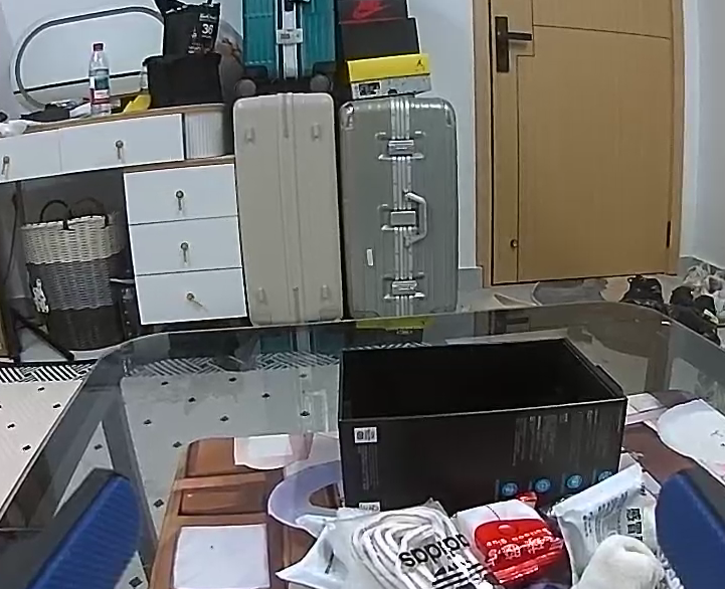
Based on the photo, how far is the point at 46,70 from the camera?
6.377ft

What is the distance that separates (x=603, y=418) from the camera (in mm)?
348

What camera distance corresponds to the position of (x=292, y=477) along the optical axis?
1.367ft

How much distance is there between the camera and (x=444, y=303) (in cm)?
188.2

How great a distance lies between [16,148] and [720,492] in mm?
1962

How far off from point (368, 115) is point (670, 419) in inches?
55.49

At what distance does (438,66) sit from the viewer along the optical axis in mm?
2165

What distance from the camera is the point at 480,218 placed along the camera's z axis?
2.340 meters

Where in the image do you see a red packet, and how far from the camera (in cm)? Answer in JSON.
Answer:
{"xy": [517, 548], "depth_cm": 29.8}

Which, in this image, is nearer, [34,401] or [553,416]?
[553,416]

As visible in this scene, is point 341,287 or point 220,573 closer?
point 220,573

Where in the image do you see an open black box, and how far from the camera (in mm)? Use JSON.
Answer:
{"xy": [480, 420], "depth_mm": 345}

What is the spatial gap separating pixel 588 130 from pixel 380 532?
2.327 meters

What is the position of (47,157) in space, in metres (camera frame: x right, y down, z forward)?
(-0.948, -0.407, 1.653)

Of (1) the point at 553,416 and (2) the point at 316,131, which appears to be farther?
(2) the point at 316,131

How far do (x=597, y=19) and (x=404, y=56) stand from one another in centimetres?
95.4

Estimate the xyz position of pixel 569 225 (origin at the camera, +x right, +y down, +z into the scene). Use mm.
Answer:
(833, -279, 2388)

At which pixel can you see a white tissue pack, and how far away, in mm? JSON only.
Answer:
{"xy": [605, 511], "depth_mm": 258}

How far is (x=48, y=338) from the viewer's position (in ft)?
6.350

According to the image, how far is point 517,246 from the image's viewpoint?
2389 millimetres
